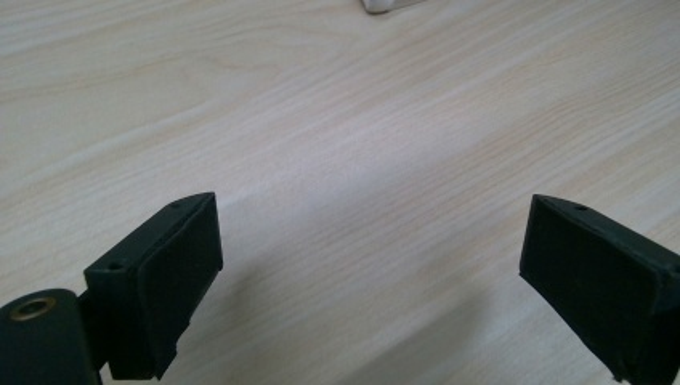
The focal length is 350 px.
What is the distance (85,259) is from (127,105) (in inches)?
2.40

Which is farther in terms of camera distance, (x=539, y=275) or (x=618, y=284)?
(x=539, y=275)

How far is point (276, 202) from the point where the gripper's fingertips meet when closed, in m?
0.032

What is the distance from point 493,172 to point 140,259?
11.5cm

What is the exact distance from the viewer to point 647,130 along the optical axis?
14.0cm

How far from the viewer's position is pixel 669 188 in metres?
0.129

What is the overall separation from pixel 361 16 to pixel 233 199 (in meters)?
0.105

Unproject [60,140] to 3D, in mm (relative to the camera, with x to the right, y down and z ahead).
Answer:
(-103, -19, 127)

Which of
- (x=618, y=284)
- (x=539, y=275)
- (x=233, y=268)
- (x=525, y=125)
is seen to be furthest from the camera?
(x=525, y=125)

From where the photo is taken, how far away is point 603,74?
0.501 ft

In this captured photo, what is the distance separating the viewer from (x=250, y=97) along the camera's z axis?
13.9 centimetres

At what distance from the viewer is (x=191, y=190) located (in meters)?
0.121

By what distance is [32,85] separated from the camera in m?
0.137

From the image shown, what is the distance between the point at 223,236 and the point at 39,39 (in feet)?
0.410

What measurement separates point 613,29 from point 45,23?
0.261 meters

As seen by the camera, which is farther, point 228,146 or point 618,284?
point 228,146

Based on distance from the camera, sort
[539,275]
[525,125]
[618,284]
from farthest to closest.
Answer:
[525,125]
[539,275]
[618,284]

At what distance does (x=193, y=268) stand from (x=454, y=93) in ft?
0.391

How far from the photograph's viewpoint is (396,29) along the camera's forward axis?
15.9 centimetres

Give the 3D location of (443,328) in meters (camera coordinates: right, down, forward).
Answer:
(0.031, 0.041, 0.104)

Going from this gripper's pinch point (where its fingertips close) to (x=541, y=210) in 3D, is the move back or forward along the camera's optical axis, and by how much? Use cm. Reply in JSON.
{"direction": "back", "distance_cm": 2.8}

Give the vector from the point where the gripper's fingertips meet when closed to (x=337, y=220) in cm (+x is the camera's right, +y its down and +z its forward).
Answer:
(-1.0, 0.2, 0.4)

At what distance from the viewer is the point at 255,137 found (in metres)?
0.131

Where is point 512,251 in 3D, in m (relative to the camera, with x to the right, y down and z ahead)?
(0.057, 0.019, 0.116)

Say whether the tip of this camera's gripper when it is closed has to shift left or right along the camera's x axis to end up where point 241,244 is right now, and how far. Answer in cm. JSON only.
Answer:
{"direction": "left", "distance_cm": 4.2}

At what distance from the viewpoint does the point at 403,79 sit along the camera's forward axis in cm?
14.6

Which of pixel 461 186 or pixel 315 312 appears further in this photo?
pixel 461 186
